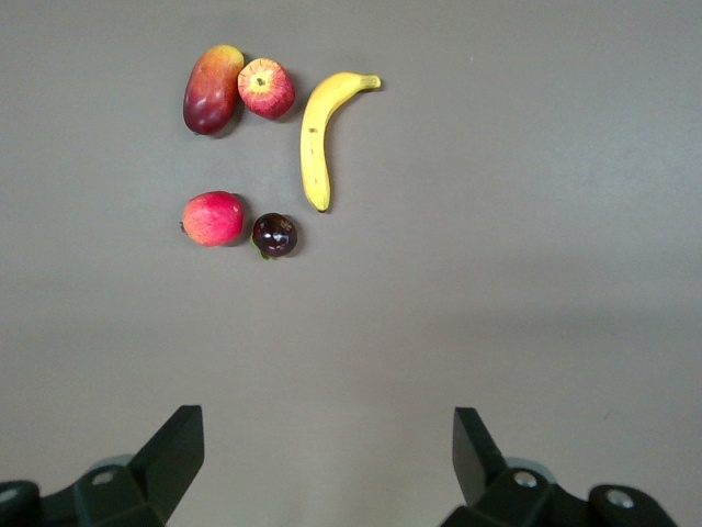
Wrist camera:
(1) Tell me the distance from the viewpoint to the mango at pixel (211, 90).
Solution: 0.542 m.
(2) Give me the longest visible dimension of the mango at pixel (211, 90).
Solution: 0.115 m.
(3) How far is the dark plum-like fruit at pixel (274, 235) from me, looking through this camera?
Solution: 0.562 m.
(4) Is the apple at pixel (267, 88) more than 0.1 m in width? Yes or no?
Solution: No.
